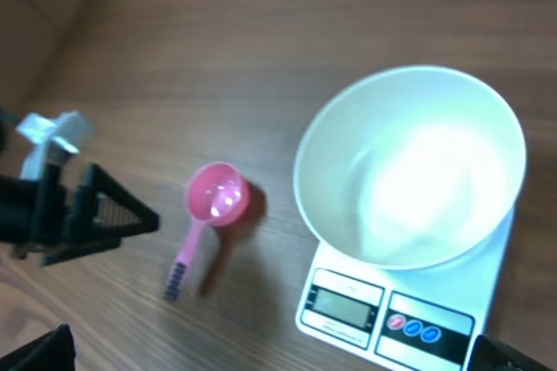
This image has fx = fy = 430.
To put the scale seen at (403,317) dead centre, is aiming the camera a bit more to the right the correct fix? Yes
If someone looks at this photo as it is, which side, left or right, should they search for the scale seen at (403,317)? Right
